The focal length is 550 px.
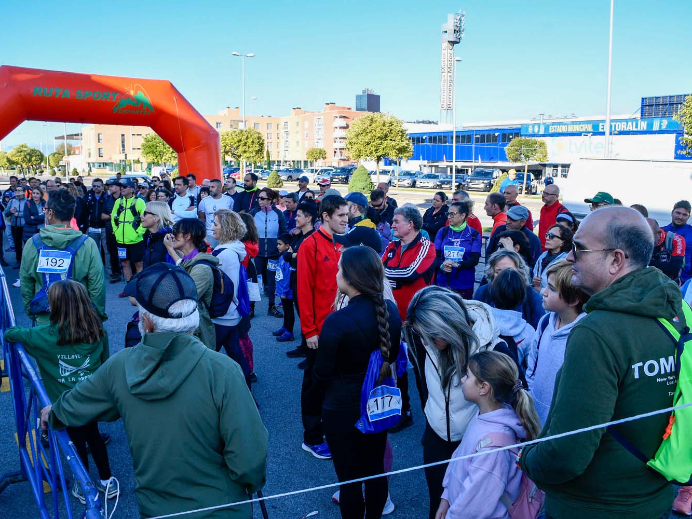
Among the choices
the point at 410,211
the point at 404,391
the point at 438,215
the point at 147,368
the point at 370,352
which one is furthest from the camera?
the point at 438,215

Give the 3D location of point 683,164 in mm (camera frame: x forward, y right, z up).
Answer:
(11710, 7185, 2015)

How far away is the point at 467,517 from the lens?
2.34 metres

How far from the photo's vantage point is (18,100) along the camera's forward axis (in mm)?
12994

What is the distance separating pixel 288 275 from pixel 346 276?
3.84 meters

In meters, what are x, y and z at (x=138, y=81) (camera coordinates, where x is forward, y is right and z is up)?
(14.93, -5.70, 4.89)

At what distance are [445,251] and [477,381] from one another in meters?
3.98

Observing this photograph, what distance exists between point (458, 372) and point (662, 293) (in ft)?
3.61

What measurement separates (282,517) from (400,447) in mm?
1228

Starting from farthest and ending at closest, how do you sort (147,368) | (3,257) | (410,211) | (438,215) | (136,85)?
(136,85) > (3,257) > (438,215) > (410,211) > (147,368)

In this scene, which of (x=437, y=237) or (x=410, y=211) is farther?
(x=437, y=237)

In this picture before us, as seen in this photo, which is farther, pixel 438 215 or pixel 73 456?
pixel 438 215

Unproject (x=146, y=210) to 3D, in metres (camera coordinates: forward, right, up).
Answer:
(6.53, -2.40, 0.59)

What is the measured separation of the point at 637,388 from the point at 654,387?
57 millimetres

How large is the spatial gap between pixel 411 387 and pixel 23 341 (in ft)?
12.0

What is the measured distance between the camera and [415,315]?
9.07 ft

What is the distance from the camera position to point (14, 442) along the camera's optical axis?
4394 millimetres

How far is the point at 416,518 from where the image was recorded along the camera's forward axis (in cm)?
352

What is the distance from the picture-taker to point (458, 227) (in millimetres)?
6548

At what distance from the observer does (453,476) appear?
2.45m

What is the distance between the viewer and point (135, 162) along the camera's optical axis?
7712 centimetres

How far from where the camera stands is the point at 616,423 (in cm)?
176

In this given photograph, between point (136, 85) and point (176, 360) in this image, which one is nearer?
point (176, 360)
